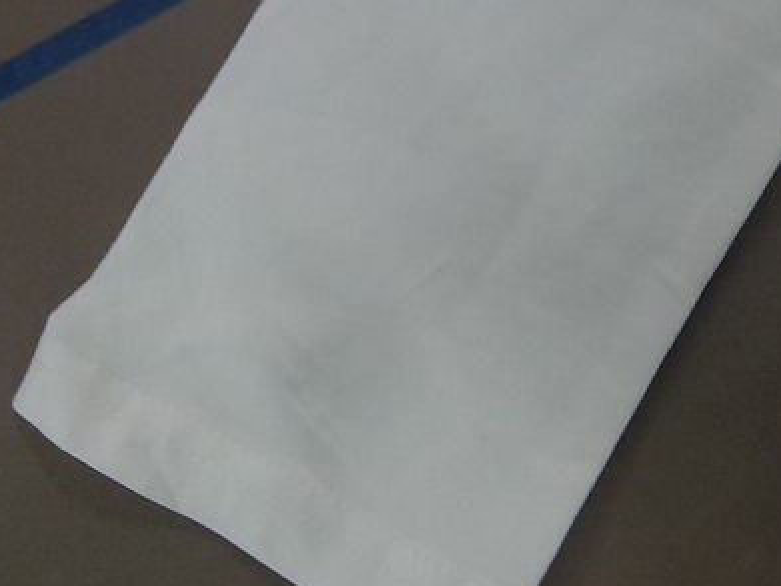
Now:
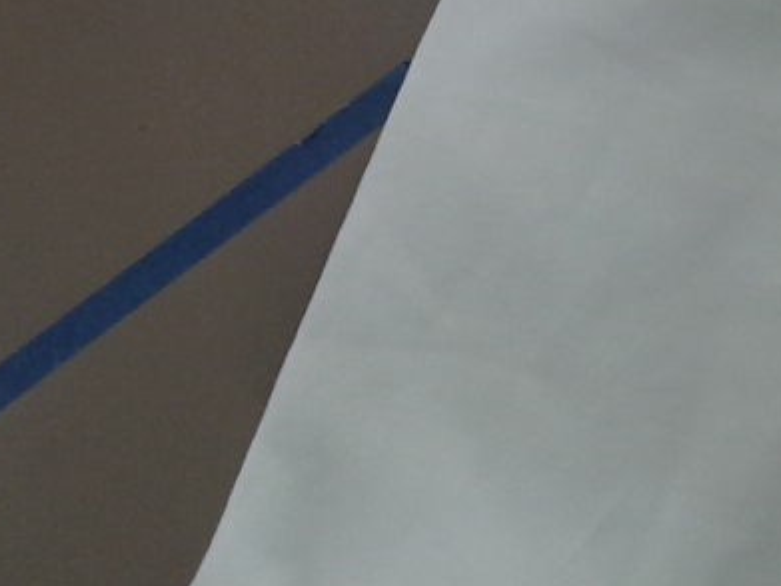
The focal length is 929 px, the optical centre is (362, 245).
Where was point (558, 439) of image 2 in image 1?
[417, 192]
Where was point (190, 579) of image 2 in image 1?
[89, 283]
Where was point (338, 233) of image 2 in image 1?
[256, 12]
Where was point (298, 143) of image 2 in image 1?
out of view
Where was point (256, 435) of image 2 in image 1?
[161, 171]
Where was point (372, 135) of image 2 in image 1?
out of view
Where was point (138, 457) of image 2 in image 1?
[56, 181]
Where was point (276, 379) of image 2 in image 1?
[185, 127]
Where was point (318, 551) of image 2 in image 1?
[202, 267]
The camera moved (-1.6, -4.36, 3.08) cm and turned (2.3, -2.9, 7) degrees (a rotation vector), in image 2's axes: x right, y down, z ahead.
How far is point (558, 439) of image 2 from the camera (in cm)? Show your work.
In image 1: (417, 192)
Lens distortion: small
Corrected for the turn = (417, 192) rotated by (-2.3, 2.9, -7) degrees = (460, 220)
Parallax in y = 220 - 439 = -219 px
Pixels from centre = 220 - 245 = -25 px
Depth = (focal length * move down - pixels from centre * move ahead) / parallax = (929 * (-4.36) - (-25) * 3.08) / (-219) = (-4050.44 - (-77)) / (-219) = -3973.44 / (-219) = 18.1 cm
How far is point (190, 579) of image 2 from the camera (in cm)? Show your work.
In image 1: (89, 283)
Lens distortion: small
Corrected for the turn = (89, 283) rotated by (-2.3, 2.9, -7) degrees = (147, 349)
Parallax in y = 349 - 579 = -230 px
Pixels from centre = 349 - 245 = 104 px
Depth = (focal length * move down - pixels from centre * move ahead) / parallax = (929 * (-4.36) - 104 * 3.08) / (-230) = (-4050.44 - 320.32) / (-230) = -4370.76 / (-230) = 19.0 cm
